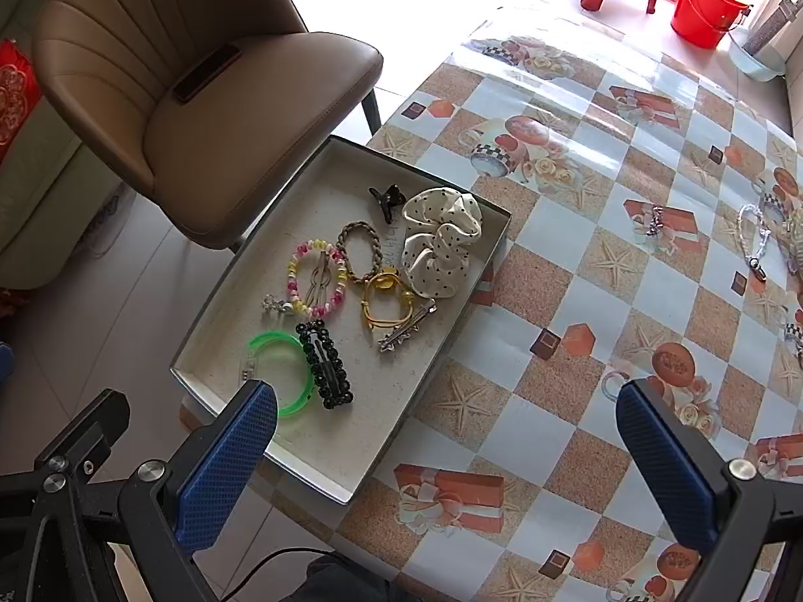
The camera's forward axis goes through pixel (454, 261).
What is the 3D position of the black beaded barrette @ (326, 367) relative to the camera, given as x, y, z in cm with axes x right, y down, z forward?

(-10.2, 8.4, 33.0)

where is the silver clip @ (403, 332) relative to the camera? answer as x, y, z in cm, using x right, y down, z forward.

(-3.7, 5.4, 35.0)

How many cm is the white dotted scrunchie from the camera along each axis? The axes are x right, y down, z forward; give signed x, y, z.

(-0.2, -4.5, 36.2)

